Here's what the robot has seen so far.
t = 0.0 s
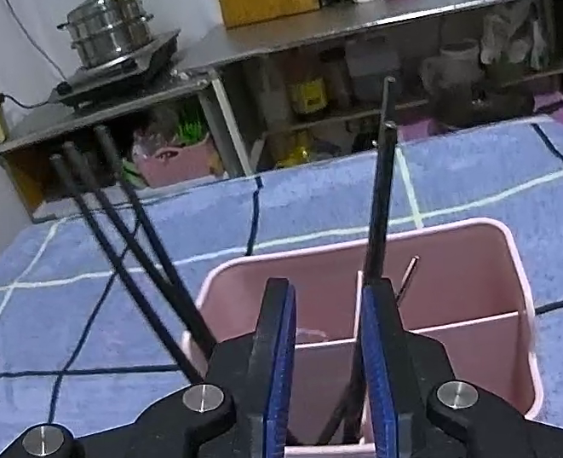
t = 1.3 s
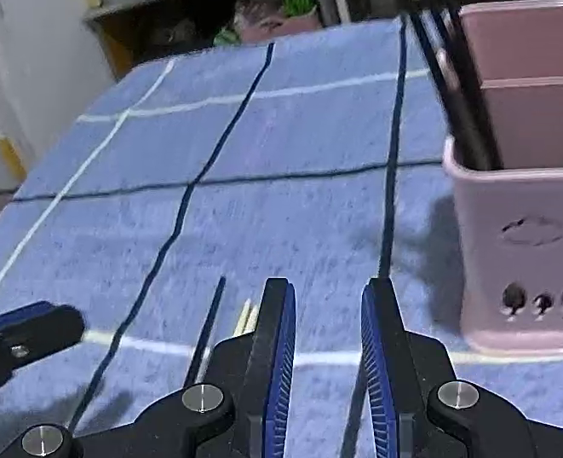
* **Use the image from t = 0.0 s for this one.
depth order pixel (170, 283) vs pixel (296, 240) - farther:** pixel (296, 240)
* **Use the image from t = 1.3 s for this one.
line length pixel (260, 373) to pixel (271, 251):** 25.5 centimetres
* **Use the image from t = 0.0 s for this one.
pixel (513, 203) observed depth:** 44.7 centimetres
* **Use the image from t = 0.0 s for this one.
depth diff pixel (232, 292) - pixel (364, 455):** 8.0 centimetres
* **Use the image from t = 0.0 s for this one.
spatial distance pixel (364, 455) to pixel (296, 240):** 33.1 centimetres
